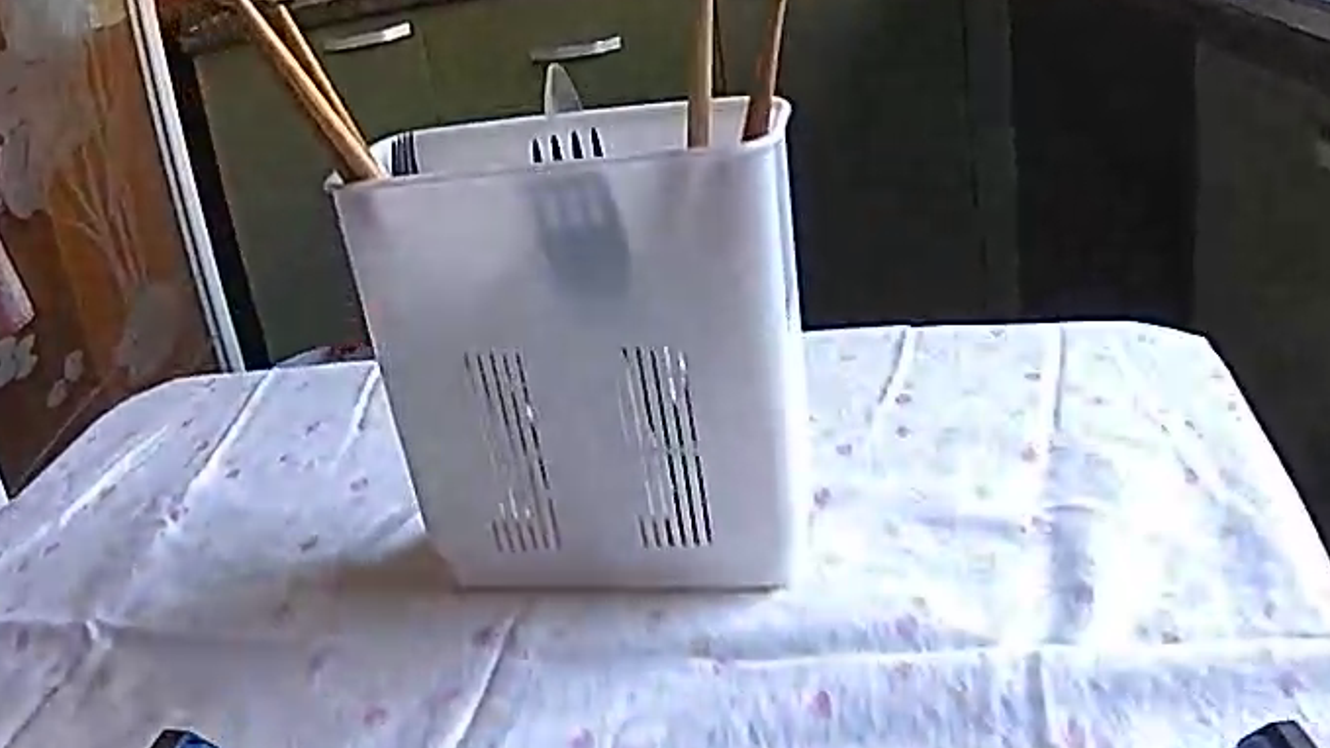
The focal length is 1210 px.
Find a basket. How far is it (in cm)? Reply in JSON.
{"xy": [576, 286], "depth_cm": 36.3}
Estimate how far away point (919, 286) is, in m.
2.08
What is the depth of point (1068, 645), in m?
0.36
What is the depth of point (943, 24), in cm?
185.3
